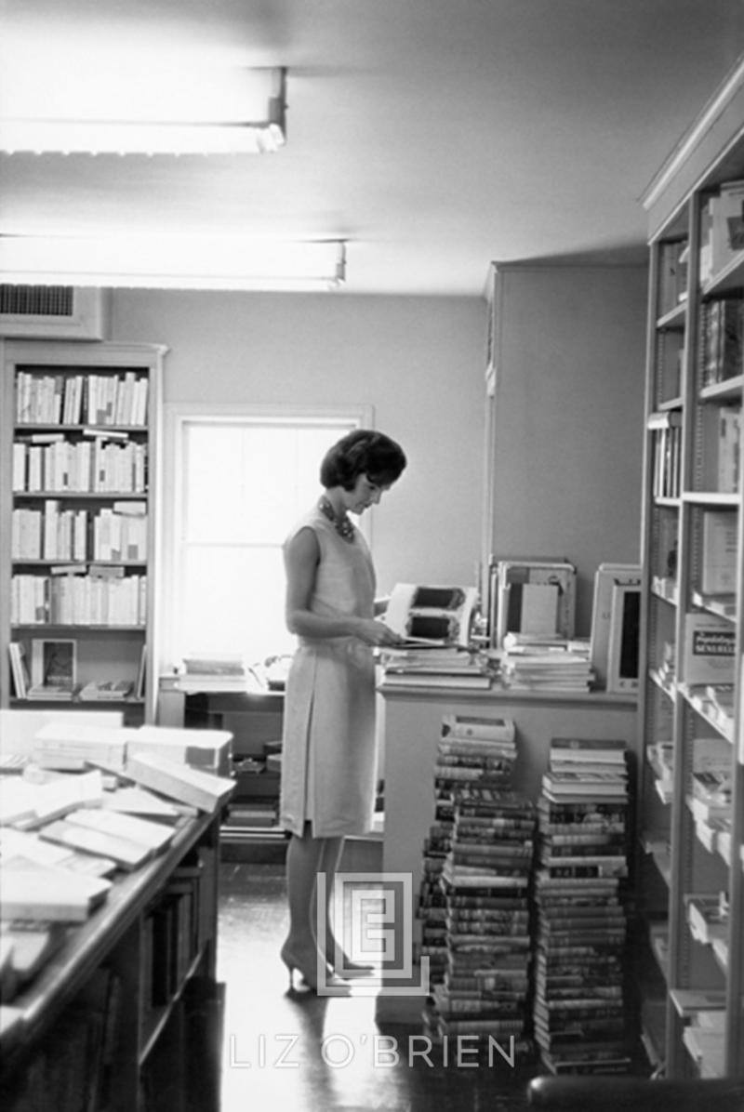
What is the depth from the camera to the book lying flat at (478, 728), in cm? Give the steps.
Opposite edges: (441, 727), (515, 731)
True size across the line of sight ≈ 22.9 cm
Size in pixels = √((515 − 441)² + (731 − 727)²) = 74 px
Focal length ≈ 1340 px
Distance from the camera = focal length × true size / size in pixels = 1340 × 22.9 / 74 = 414.7 cm
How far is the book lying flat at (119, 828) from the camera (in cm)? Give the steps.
Opposite edges: (68, 814), (170, 842)
True size across the line of sight ≈ 19.7 cm
Size in pixels = √((170 − 68)² + (842 − 814)²) = 106 px
Distance from the camera = focal length × true size / size in pixels = 1340 × 19.7 / 106 = 249.0 cm
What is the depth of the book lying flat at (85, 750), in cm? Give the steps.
Opposite edges: (33, 744), (127, 749)
True size across the line of sight ≈ 20.7 cm
Size in pixels = √((127 − 33)² + (749 − 744)²) = 94 px
Distance from the camera = focal length × true size / size in pixels = 1340 × 20.7 / 94 = 295.1 cm
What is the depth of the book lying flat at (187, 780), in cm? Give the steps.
Opposite edges: (125, 766), (229, 800)
True size across the line of sight ≈ 22.7 cm
Size in pixels = √((229 − 125)² + (800 − 766)²) = 109 px
Distance from the camera = focal length × true size / size in pixels = 1340 × 22.7 / 109 = 279.1 cm
